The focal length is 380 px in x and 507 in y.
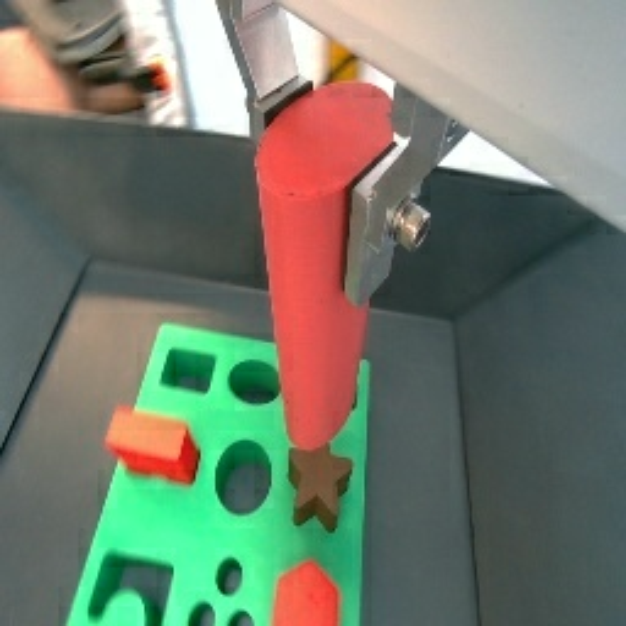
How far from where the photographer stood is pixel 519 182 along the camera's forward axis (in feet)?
1.229

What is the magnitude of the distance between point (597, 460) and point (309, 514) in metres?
0.248

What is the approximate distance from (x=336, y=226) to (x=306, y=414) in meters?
0.102

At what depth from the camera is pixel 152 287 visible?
0.500 metres

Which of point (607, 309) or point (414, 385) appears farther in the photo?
point (414, 385)

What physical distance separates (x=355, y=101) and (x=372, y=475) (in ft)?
1.087

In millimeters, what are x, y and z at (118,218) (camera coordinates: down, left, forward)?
(-88, 233, 472)

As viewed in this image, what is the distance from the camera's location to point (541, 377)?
1.255 ft

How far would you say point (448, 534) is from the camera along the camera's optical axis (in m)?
0.383

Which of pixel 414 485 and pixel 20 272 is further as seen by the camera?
pixel 20 272

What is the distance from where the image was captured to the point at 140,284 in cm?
50.2

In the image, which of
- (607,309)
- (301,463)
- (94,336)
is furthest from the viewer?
(94,336)

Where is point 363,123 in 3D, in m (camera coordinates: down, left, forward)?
(-0.049, -0.020, 0.132)

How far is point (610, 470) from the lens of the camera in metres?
0.312

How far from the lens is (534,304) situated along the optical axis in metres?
0.416

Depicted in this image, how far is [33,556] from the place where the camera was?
36.2 cm

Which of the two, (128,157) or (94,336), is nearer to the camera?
(128,157)

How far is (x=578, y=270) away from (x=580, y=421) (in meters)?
0.122

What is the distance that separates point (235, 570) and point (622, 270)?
1.373 feet

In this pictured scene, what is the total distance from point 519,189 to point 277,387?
0.957ft

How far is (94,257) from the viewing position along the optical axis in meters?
0.510

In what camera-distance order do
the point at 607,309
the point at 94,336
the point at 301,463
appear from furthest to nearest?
1. the point at 94,336
2. the point at 607,309
3. the point at 301,463

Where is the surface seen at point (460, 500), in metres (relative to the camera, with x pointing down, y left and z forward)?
(0.148, -0.163, 0.398)
